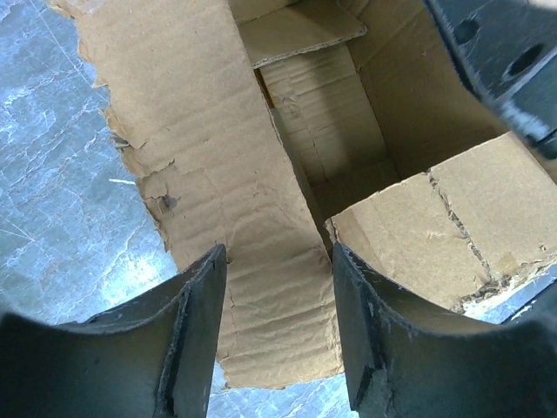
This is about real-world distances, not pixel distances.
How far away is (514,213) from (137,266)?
0.903 ft

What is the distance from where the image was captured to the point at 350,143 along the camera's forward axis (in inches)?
13.43

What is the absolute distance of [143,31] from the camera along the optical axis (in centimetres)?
14.5

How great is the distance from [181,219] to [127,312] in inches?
3.05

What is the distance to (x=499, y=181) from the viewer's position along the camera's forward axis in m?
0.184

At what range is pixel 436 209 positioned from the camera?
0.583 feet

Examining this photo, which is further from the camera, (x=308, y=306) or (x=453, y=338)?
(x=308, y=306)

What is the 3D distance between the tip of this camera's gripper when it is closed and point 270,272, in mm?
9

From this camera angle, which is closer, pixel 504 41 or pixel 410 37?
pixel 504 41

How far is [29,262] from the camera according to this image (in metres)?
0.269

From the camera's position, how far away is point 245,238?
0.151 meters

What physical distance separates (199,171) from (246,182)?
0.85 inches

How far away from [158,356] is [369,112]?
32.6 cm

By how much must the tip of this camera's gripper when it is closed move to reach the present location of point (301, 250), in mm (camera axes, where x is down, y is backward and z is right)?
(-2, -2, 10)

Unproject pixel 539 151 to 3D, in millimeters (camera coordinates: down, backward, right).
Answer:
(-12, -71, 54)

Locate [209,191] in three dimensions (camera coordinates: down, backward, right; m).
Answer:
(-0.008, -0.151, -0.033)

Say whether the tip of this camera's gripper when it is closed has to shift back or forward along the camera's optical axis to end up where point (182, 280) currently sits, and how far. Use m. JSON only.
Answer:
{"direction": "back", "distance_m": 0.046}

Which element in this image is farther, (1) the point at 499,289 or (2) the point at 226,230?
(1) the point at 499,289

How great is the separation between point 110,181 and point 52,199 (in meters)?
0.046

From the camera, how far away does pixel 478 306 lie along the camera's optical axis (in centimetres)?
17.1

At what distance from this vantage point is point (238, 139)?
14.8 cm

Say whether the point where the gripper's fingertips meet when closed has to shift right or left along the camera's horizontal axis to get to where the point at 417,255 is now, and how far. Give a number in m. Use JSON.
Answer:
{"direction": "right", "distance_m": 0.070}

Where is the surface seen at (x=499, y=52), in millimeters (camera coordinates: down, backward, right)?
(-38, -82, 52)

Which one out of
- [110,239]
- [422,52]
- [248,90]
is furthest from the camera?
[110,239]

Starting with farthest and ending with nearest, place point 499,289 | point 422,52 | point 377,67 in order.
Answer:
point 377,67, point 422,52, point 499,289

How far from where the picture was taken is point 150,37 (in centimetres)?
14.5

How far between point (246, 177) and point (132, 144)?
5.4 centimetres
